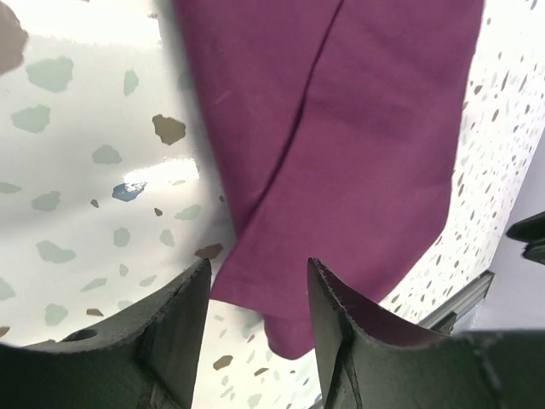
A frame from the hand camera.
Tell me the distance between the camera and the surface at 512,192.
66.5 cm
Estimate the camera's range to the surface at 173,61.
16.7 cm
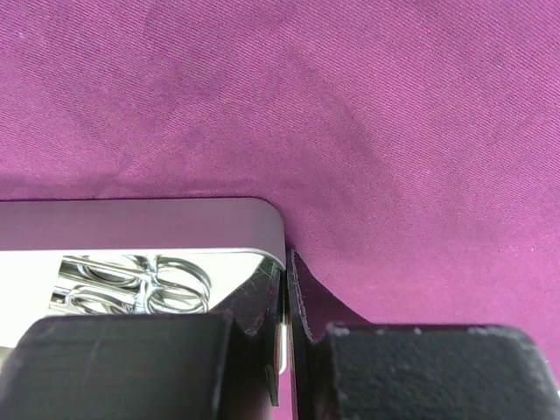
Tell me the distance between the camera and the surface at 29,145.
11.4 cm
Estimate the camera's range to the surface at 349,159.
12.3 cm
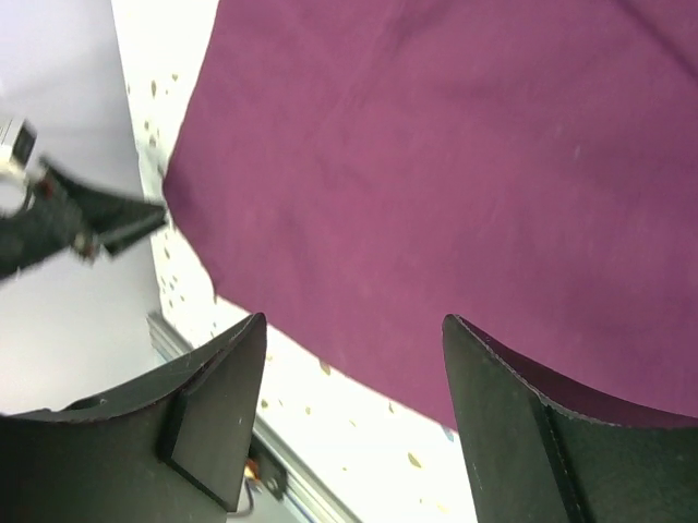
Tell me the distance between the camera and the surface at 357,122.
28.6 cm
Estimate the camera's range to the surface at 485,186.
23.7 cm
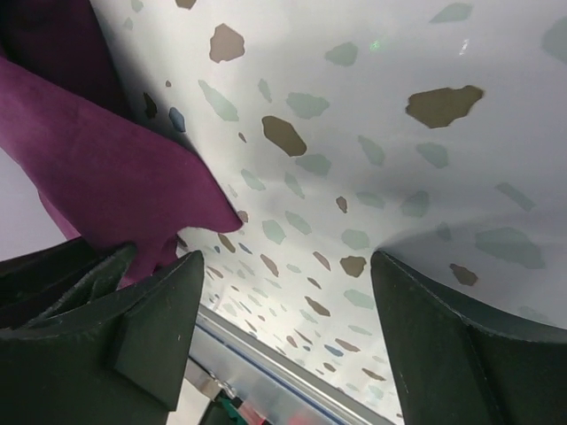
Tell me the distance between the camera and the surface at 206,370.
96.8 cm
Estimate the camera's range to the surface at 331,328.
23.4 cm
